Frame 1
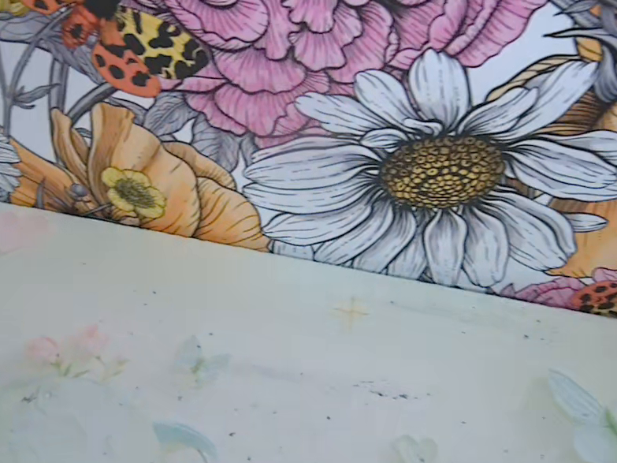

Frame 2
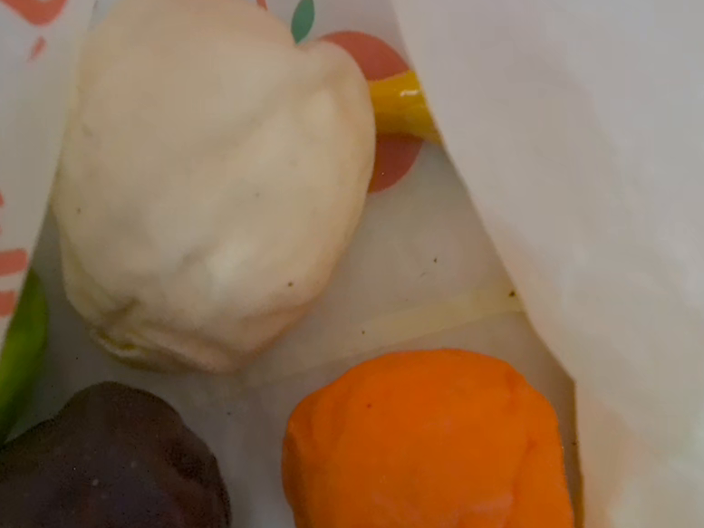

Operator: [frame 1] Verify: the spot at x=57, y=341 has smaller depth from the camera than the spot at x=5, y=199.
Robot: yes
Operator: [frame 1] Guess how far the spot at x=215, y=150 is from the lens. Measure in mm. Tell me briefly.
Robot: Maybe 471 mm.
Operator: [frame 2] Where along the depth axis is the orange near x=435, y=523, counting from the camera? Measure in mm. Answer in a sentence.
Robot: That's 112 mm.
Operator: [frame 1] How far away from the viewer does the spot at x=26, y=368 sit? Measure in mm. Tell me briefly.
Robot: Estimated at 439 mm.
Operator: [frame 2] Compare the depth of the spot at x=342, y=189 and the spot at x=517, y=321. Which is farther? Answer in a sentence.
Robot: The spot at x=517, y=321 is further.
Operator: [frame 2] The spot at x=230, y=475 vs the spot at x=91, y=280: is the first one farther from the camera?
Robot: yes
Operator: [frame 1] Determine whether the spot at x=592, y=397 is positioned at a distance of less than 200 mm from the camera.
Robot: no
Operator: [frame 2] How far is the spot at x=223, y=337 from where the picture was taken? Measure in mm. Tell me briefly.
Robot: Roughly 122 mm.
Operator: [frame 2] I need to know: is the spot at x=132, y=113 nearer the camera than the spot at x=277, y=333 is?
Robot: yes
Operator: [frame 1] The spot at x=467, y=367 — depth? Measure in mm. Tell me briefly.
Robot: Close to 480 mm.
